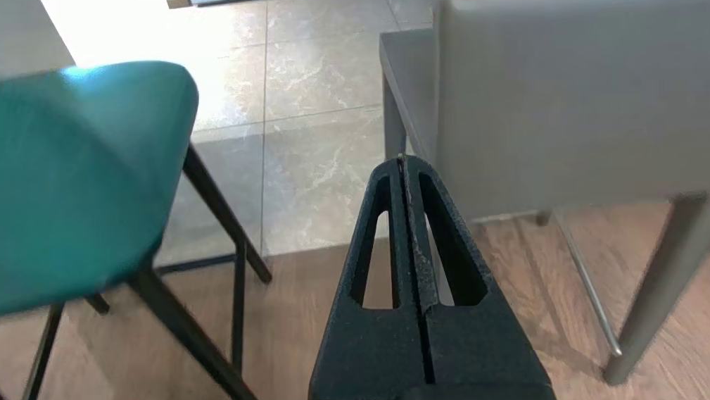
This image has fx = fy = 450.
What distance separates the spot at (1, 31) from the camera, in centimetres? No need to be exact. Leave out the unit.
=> 106
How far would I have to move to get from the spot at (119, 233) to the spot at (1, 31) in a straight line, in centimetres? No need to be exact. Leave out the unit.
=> 95
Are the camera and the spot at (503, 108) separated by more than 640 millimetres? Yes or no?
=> No
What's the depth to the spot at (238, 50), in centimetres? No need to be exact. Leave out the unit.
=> 200
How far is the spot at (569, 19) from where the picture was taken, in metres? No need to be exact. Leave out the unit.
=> 0.35
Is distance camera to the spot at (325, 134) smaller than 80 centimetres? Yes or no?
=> No
